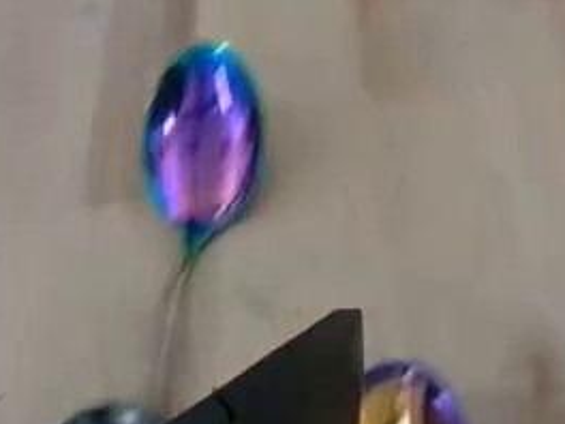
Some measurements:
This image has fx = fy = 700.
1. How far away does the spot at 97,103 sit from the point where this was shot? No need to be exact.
Approx. 19 cm.
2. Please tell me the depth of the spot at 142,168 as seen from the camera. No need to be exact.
Approx. 18 cm.
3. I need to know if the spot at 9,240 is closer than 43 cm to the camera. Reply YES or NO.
YES.
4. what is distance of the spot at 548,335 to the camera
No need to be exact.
Approx. 13 cm.
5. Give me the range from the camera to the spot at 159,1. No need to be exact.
Approx. 21 cm.
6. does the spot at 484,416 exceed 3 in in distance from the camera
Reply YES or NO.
YES.
